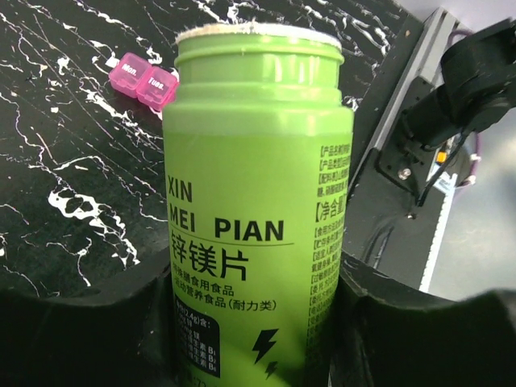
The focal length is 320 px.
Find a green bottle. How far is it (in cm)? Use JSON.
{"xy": [259, 125], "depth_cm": 6.1}
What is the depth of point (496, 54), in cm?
30.5
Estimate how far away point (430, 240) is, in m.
0.379
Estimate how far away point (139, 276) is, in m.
0.088
